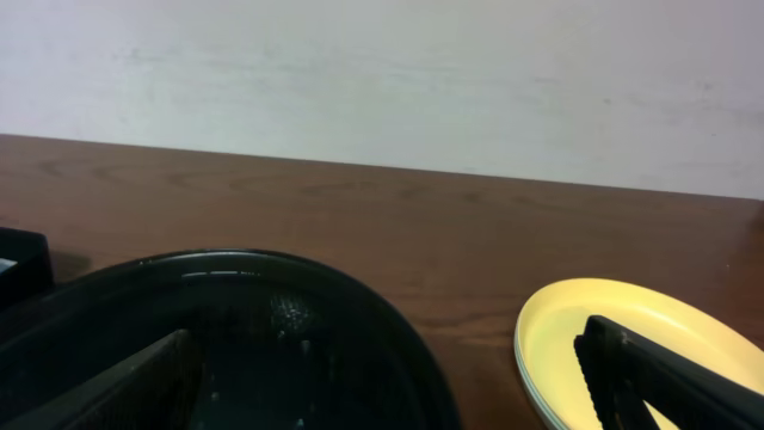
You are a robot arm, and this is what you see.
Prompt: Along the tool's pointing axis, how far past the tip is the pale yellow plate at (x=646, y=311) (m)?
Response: ~0.203 m

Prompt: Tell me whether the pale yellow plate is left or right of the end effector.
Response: Right

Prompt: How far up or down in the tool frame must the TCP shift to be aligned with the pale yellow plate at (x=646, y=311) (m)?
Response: 0.148 m down

